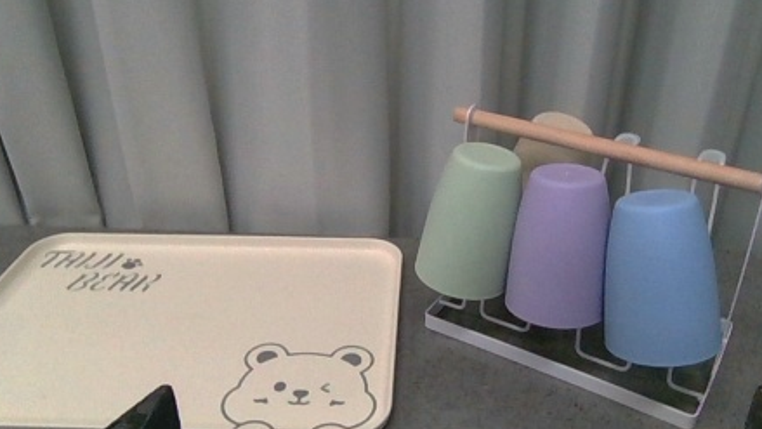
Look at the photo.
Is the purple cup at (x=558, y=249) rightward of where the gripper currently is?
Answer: yes
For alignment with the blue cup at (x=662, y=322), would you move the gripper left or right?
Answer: Right, I think.
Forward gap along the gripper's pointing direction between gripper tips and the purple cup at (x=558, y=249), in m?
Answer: 0.344 meters along the approach axis.
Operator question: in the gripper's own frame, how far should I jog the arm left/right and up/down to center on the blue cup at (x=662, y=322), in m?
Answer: To line the gripper up with the blue cup at (x=662, y=322) in its own frame, it should move 0.169 meters to the right and 0.200 meters down.
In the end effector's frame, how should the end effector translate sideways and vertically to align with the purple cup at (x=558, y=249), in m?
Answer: It's 0.108 meters to the right and 0.174 meters down in the gripper's frame.
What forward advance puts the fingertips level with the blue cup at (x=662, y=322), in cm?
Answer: Something like 29.4 centimeters.
